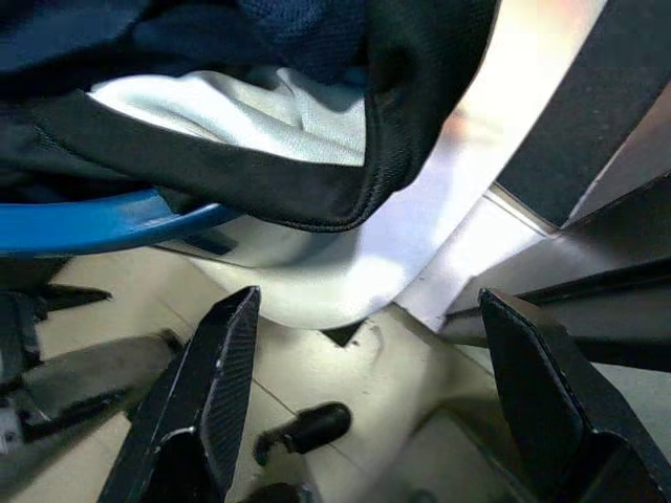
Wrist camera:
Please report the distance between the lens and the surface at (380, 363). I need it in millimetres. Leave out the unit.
793

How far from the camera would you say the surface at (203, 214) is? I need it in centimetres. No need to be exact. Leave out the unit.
16

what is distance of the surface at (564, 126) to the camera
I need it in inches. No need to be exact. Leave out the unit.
26

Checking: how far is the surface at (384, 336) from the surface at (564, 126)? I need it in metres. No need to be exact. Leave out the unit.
0.47

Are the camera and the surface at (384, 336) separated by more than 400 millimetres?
yes

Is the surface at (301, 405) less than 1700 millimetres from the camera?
yes

